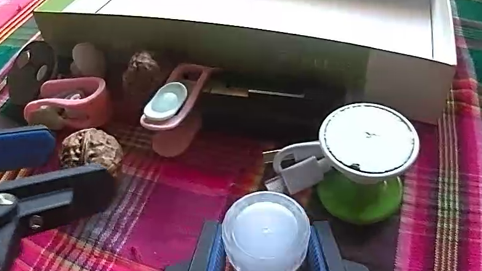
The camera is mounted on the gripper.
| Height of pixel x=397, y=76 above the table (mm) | 24 |
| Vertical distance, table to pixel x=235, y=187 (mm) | 0 |
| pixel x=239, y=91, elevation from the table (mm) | 18 |
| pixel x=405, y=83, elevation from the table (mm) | 21 |
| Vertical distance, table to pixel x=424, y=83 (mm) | 23 |
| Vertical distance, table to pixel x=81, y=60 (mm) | 20 |
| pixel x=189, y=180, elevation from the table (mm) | 0 |
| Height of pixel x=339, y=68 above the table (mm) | 23 |
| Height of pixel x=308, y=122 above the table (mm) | 15 |
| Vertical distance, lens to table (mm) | 124 |
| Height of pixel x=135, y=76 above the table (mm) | 24 |
